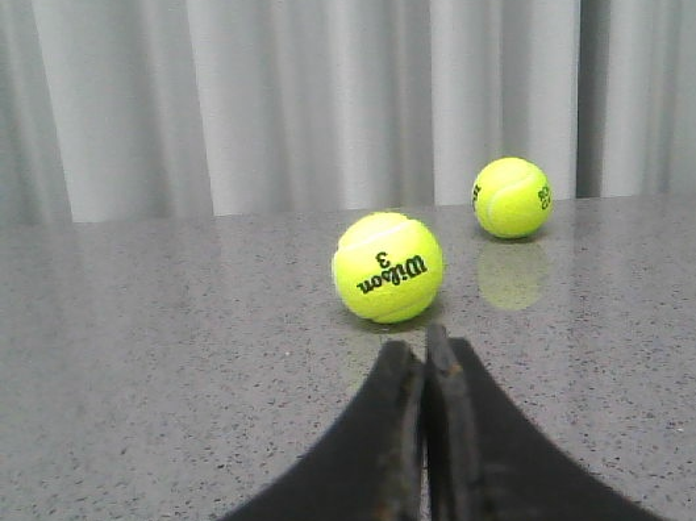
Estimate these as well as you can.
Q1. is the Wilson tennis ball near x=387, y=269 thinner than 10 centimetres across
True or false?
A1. true

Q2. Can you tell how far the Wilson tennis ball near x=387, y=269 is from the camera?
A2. 36.7 centimetres

